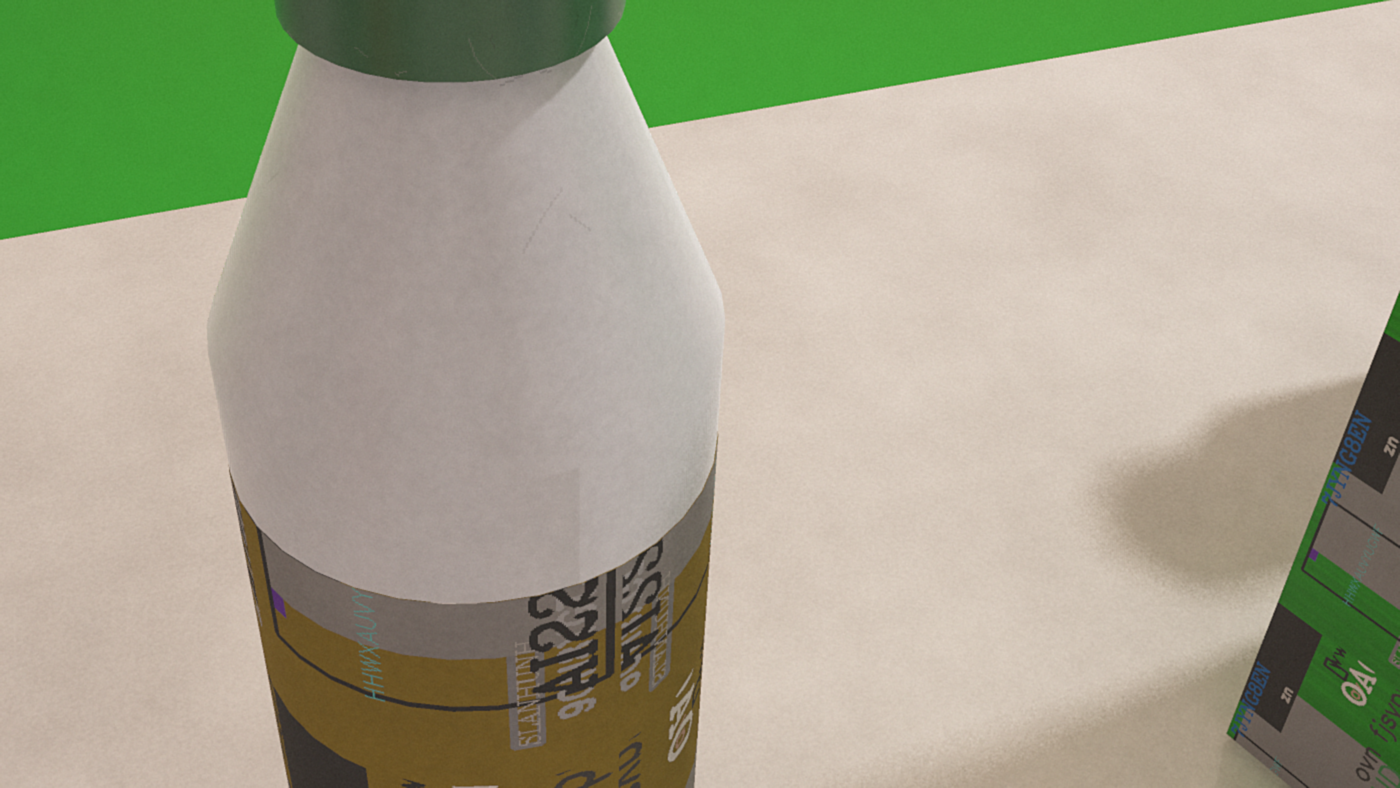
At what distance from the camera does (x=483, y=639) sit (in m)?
0.160

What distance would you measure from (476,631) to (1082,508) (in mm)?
171

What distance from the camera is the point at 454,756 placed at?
0.562 feet

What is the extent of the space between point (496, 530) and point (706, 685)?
0.407 ft

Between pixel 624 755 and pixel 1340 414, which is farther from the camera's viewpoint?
pixel 1340 414

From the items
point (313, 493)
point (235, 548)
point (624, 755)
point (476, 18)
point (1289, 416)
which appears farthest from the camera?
point (1289, 416)

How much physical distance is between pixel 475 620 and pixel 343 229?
0.040 metres

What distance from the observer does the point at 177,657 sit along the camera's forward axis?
0.881ft

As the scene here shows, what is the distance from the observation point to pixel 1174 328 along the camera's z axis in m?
0.347

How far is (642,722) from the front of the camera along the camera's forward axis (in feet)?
0.592

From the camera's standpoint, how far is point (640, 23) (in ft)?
5.591

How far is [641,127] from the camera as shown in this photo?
15.2 cm

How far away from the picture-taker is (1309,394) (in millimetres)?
332

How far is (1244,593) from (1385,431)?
0.255 feet

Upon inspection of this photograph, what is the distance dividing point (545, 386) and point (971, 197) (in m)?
0.251

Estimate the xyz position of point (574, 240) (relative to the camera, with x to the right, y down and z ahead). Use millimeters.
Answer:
(-11, -13, 144)

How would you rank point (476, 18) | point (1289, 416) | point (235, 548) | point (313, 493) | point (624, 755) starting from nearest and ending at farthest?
point (476, 18) → point (313, 493) → point (624, 755) → point (235, 548) → point (1289, 416)

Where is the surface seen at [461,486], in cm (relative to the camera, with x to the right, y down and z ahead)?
(-2.1, 0.8, 14.7)

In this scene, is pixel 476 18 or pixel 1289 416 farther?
pixel 1289 416

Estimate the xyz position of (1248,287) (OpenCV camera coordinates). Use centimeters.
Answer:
(11.8, -2.3, 35.9)

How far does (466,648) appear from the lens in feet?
0.528

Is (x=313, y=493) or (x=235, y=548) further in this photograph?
(x=235, y=548)

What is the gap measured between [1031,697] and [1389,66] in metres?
0.251
